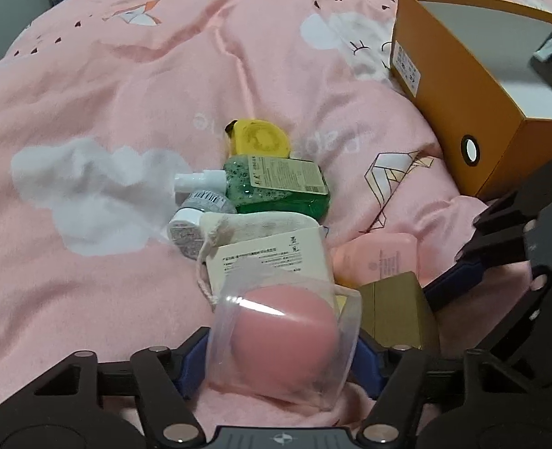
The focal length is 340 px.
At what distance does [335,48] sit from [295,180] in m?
0.174

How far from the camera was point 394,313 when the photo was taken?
169mm

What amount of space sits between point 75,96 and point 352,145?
23.3cm

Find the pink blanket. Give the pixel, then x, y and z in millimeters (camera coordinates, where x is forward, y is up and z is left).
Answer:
(52, 239), at (153, -6, 119)

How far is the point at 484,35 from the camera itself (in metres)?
0.322

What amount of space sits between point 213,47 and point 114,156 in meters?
0.194

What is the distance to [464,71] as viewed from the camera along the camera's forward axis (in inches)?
8.87

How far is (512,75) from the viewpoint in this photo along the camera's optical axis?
1.197ft

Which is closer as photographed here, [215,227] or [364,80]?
[215,227]

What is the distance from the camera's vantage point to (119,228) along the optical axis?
0.630 feet

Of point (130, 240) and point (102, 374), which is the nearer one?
point (102, 374)

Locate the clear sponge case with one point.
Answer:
(284, 339)

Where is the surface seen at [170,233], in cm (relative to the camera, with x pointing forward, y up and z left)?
(21.6, -0.5, 6.9)

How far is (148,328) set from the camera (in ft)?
0.469

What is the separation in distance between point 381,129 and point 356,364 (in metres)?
0.214

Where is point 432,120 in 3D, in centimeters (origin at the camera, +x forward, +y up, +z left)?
(30.3, 10.6, -15.4)

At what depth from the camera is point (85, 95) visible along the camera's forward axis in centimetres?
23.4

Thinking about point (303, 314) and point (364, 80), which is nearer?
point (303, 314)

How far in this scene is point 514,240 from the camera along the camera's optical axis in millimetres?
142
